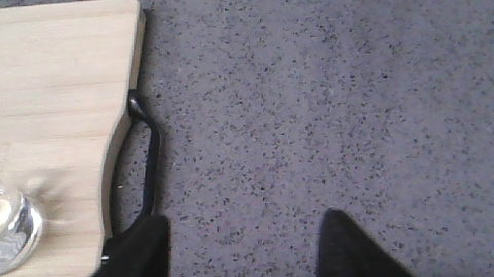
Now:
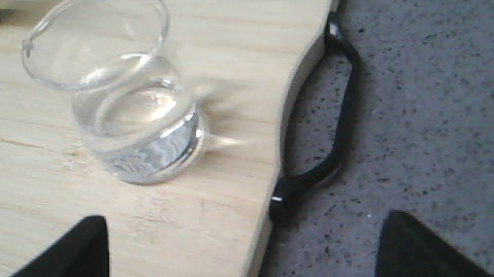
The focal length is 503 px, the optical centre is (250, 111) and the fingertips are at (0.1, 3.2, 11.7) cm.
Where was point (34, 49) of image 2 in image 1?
out of view
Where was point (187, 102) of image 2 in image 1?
[19, 204]
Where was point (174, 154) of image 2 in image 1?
[20, 245]
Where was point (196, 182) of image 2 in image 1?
[42, 262]
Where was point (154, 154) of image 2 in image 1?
[2, 253]
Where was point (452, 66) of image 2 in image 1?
[224, 116]
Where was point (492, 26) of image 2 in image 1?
[249, 77]
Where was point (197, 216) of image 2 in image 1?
out of view
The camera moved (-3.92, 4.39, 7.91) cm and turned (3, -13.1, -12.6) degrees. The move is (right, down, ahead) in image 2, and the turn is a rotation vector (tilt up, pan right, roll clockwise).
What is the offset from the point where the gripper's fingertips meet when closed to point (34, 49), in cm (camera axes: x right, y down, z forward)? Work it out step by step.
Match in image 1: out of view, so can't triangulate
Depth ~ 17.0 cm
Right of the camera = (x - centre x) * depth / focal length = (34 - 250) * 17.0 / 503 = -7.3 cm
Down from the camera = (y - centre y) * depth / focal length = (49 - 111) * 17.0 / 503 = -2.1 cm
Offset = (right, down, depth) - fingertips = (-7.3, -2.1, 17.0) - (0.1, 3.2, 11.7) = (-7.4, -5.3, 5.3) cm
Between the fingers? no
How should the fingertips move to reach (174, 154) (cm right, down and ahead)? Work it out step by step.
Match in image 1: (20, 245)
Lens distortion: small
Without the rotation = (20, 245) rotated by (-3, 13.1, 12.6) degrees = (121, 224)
Disparity in y = 224 - 154 = 70 px
Pixels from centre = 224 - 111 = 113 px
Depth = (focal length * move down - pixels from centre * move ahead) / disparity = (503 * 4.39 - 113 * 7.91) / 70 = (2208.17 - 893.83) / 70 = 1314.34 / 70 = 18.8 cm
Right of the camera = (x - centre x) * depth / focal length = (174 - 250) * 18.8 / 503 = -2.8 cm
Down from the camera = (y - centre y) * depth / focal length = (154 - 111) * 18.8 / 503 = 1.6 cm
Offset = (right, down, depth) - fingertips = (-2.8, 1.6, 18.8) - (0.1, 3.2, 11.7) = (-2.9, -1.6, 7.1) cm
Between the fingers? no
